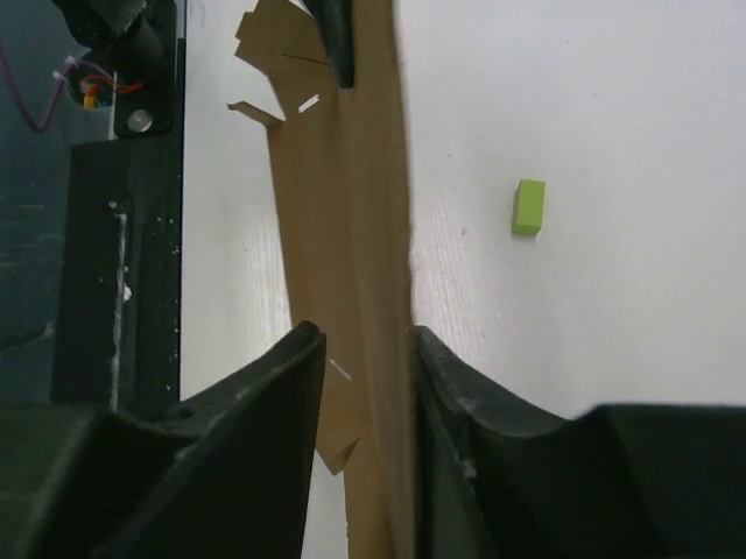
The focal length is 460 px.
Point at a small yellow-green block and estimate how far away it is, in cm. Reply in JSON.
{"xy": [529, 195], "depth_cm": 45.3}
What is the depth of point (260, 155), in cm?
51.9
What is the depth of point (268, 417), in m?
0.081
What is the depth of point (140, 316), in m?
0.478
